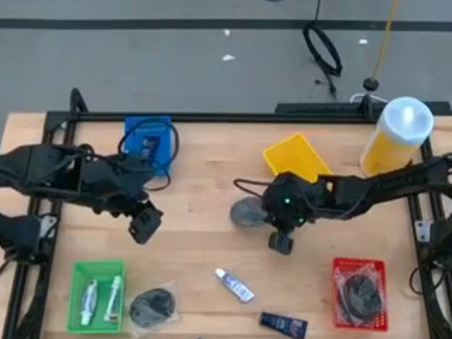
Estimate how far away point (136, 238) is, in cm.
74.6
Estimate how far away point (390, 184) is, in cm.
77.1
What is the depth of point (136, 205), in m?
0.778
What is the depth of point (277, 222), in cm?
96.9
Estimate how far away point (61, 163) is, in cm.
65.7
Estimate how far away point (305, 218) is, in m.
0.929
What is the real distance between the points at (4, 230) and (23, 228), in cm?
3.5
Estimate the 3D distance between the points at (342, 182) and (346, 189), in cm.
2.0
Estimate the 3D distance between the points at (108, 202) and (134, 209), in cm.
5.4
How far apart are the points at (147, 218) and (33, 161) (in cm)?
19.8
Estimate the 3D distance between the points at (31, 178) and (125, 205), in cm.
17.6
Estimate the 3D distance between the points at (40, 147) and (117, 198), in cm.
15.3
